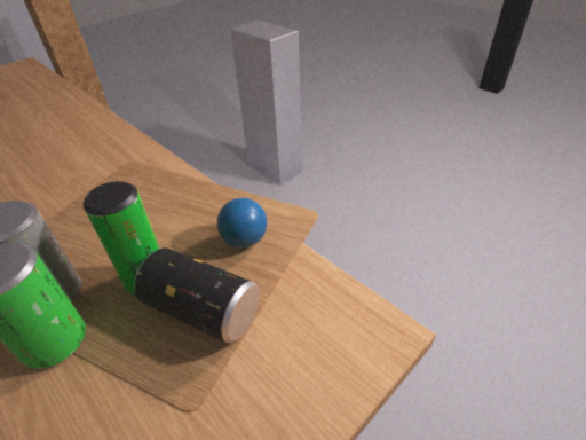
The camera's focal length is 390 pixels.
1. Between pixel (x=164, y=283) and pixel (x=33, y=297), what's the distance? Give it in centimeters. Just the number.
11.2
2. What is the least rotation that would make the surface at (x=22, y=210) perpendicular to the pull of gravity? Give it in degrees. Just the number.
0
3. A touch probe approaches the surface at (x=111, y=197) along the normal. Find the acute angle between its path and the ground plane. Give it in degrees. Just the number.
90
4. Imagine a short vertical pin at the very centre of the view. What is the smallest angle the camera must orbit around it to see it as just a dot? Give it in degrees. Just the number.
48
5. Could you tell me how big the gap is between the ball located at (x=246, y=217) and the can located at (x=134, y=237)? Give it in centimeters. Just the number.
7.3
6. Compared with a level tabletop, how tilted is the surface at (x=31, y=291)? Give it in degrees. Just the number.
90
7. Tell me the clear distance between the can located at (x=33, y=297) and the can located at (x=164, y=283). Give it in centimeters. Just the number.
6.1
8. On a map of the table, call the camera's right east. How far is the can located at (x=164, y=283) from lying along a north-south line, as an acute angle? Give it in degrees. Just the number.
61
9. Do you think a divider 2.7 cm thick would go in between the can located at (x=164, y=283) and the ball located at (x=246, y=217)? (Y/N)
Y
